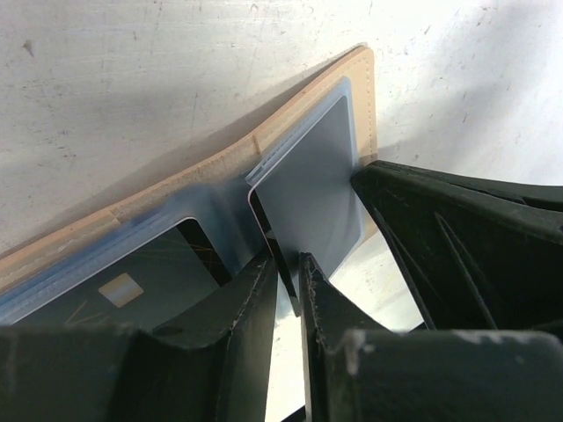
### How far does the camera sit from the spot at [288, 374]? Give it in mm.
244mm

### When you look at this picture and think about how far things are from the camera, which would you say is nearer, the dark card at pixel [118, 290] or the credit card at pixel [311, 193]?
The dark card

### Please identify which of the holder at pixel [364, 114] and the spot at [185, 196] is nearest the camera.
The spot at [185, 196]

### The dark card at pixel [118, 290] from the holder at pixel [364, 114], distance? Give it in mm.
110mm

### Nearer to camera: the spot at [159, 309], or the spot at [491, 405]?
The spot at [491, 405]

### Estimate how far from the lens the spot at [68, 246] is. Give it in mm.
107mm

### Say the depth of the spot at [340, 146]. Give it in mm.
151mm

